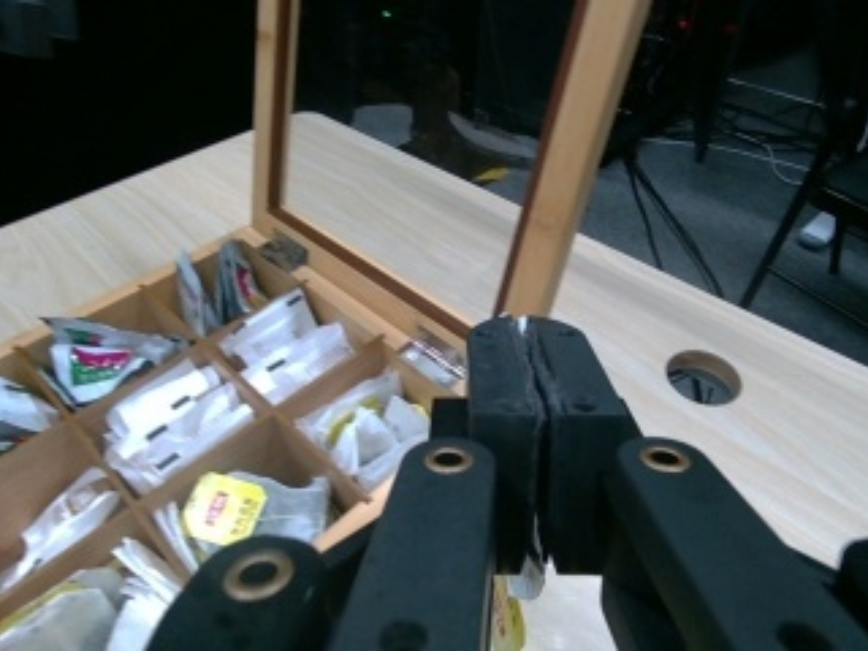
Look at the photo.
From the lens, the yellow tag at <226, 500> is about 10 inches away.
